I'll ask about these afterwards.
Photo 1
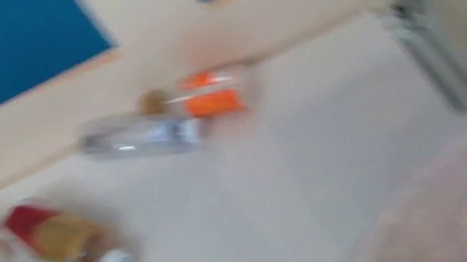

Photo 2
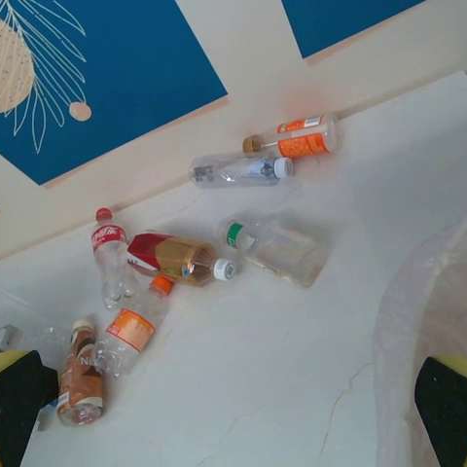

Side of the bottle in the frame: right.
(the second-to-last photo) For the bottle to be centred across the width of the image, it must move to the right.
